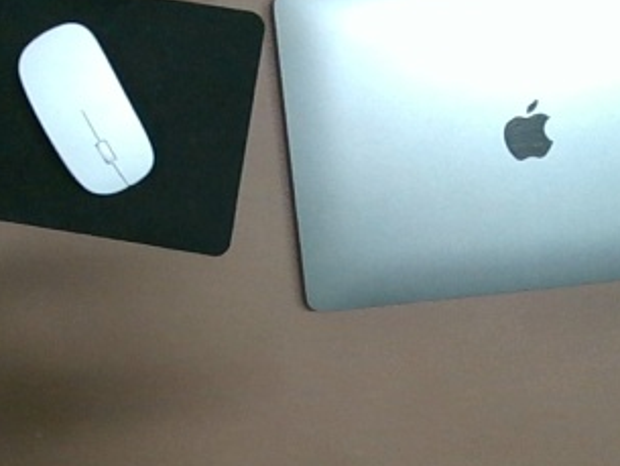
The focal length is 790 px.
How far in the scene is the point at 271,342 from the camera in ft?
1.790

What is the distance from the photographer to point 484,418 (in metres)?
0.563

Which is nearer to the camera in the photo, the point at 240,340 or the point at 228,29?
the point at 228,29

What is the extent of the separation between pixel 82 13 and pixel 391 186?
23.0cm

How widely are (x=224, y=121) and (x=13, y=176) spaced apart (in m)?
0.148

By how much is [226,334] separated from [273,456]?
0.316 ft

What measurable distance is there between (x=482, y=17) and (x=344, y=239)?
6.48 inches

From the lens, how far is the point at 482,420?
0.563 meters

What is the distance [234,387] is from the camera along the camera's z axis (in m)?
0.550

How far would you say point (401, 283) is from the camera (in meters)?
0.538

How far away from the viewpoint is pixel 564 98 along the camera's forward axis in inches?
20.57

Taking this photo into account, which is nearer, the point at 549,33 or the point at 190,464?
the point at 549,33

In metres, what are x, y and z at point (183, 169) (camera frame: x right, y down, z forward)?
(-0.085, -0.042, 0.522)

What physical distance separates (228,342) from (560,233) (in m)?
0.233

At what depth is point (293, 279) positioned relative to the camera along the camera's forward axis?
0.539 m

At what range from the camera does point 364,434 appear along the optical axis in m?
0.560

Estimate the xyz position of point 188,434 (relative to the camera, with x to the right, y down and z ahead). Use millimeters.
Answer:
(-88, 144, 554)

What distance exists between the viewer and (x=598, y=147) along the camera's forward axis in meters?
0.529

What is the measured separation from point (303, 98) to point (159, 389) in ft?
0.736

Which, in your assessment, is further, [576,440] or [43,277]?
[576,440]

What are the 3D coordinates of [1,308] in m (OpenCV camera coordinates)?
(-0.217, 0.053, 0.531)
